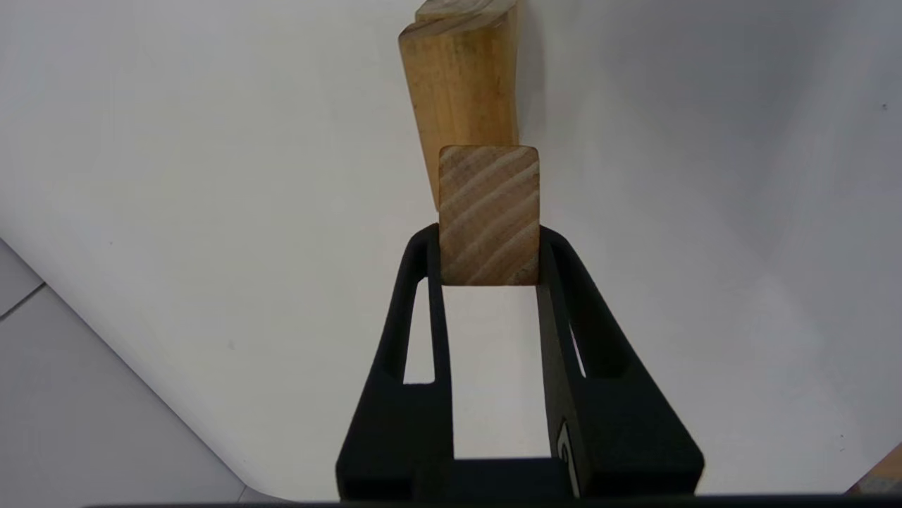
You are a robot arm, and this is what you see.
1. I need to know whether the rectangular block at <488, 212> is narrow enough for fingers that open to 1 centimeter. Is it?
no
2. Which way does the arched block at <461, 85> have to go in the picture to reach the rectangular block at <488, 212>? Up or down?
down
